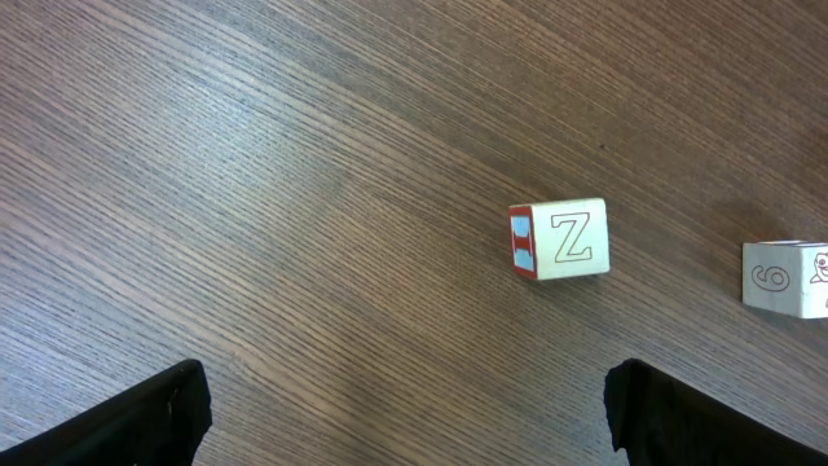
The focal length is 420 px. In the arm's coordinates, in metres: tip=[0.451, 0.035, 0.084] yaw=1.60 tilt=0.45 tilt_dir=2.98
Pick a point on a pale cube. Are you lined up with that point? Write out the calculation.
Pale cube: at (559, 228)
Going straight down, the gripper lands at: (395, 305)
Gap right in the image: about 0.062 m
Gap up in the image: about 0.035 m
Image right, in the arm's axes = (cos(yaw), sin(yaw)) = (cos(1.60), sin(1.60)) = (-0.029, 1.000)
Image up, in the arm's axes = (-sin(yaw), cos(yaw)) = (-1.000, -0.029)
Move = gap right * image right + gap up * image up = 0.062 * (-0.029, 1.000) + 0.035 * (-1.000, -0.029) = (-0.037, 0.061) m
Target = tip + move = (0.451, 0.035) + (-0.037, 0.061) = (0.414, 0.096) m
Length of the move = sqrt((-0.037)^2 + 0.061^2) = 0.071 m
Lined up (within 0.02 m)? 0.071 >= 0.02, so no
